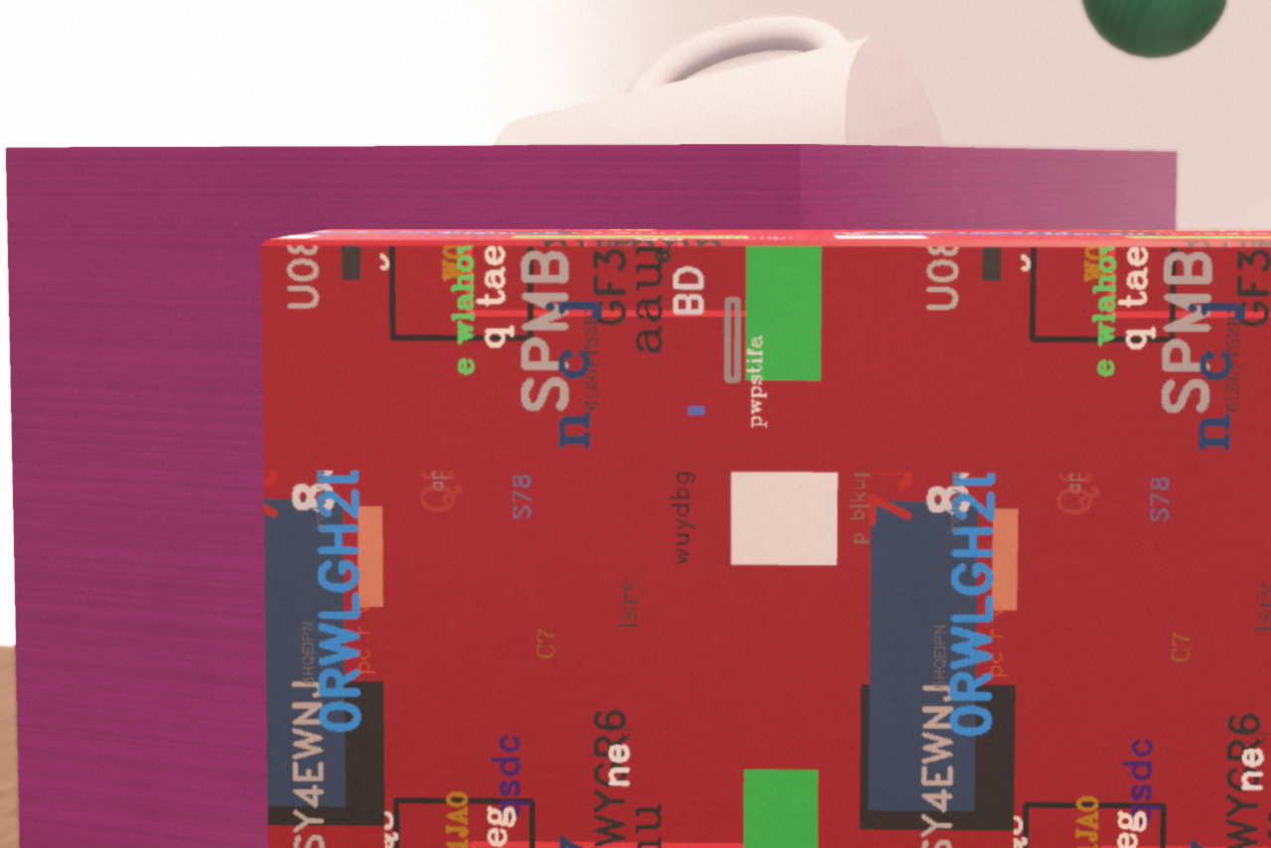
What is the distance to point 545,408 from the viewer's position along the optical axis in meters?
0.368

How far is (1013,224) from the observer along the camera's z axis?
2.264ft

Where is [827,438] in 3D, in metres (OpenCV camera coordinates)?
(0.025, 0.002, 0.368)

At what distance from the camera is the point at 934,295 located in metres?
0.365

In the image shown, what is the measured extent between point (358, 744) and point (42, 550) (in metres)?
0.298

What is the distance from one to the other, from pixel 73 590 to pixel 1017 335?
34.1cm

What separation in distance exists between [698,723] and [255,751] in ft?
0.913

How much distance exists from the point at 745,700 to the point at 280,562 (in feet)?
0.213

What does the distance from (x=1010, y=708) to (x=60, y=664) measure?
1.111 feet

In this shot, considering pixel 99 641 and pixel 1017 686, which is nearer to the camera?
pixel 1017 686

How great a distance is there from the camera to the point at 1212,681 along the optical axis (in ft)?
1.211

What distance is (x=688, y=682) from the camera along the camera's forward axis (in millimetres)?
371

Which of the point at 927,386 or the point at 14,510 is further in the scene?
the point at 14,510

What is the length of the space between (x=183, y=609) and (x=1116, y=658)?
0.316m

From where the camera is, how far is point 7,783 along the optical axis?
4555 millimetres

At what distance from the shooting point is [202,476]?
2.070 ft

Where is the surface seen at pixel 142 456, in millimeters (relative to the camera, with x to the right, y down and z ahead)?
(-113, 7, 638)

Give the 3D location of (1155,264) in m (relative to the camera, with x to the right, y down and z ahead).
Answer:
(0.068, -0.021, 0.364)

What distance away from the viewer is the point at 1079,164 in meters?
0.740

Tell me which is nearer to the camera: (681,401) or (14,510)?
(681,401)

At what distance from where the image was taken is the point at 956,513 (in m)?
0.368
